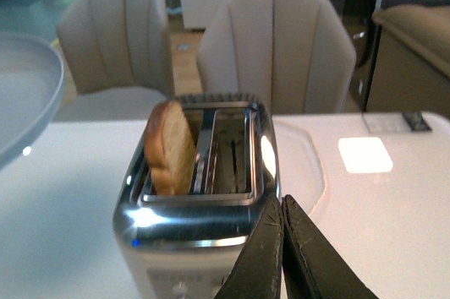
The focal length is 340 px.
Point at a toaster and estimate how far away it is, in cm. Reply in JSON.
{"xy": [181, 242], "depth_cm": 26.5}
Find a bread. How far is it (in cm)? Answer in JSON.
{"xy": [168, 141], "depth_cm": 32.7}
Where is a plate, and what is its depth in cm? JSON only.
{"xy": [21, 67], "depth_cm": 32.0}
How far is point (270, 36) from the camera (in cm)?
109.0
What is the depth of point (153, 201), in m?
0.298
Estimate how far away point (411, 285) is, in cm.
43.3
